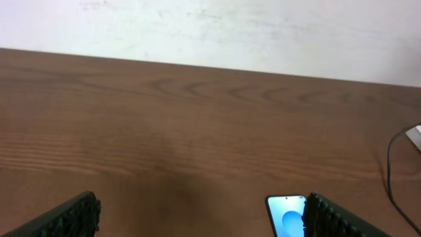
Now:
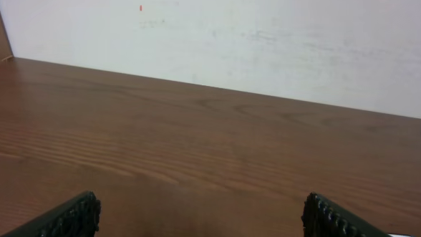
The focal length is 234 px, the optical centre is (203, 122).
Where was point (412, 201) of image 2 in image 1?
[314, 165]
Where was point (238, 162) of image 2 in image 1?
[185, 148]
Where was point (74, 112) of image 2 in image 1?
[33, 112]
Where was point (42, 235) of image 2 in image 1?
on the gripper
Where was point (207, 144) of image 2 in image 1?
[159, 133]
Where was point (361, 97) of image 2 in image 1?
[300, 65]
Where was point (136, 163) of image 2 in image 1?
[99, 161]
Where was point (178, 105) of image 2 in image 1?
[132, 91]
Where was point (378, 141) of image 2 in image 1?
[306, 110]
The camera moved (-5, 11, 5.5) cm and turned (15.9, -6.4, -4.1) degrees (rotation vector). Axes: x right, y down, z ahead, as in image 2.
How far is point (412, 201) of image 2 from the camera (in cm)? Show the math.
Same point in image 1: (314, 165)
Lens distortion: small
Without the rotation = (314, 165) rotated by (-15.9, 6.4, 4.1) degrees = (356, 254)
Parallax in x = 356 − 412 = -56 px
Pixels from centre = 356 − 203 = 153 px
Depth = (focal length × move right − pixels from centre × move ahead) / parallax = (234 × (-5) − 153 × 5.5) / (-56) = (-1170 − 841.5) / (-56) = -2011.5 / (-56) = 35.9 cm
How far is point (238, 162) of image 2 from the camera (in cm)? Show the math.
Same point in image 1: (185, 148)
Lens distortion: small
Without the rotation = (185, 148) rotated by (-15.9, 6.4, 4.1) degrees = (207, 217)
Parallax in y = 217 − 162 = 55 px
Pixels from centre = 217 − 122 = 95 px
Depth = (focal length × move down − pixels from centre × move ahead) / parallax = (234 × 11 − 95 × 5.5) / 55 = (2574 − 522.5) / 55 = 2051.5 / 55 = 37.3 cm
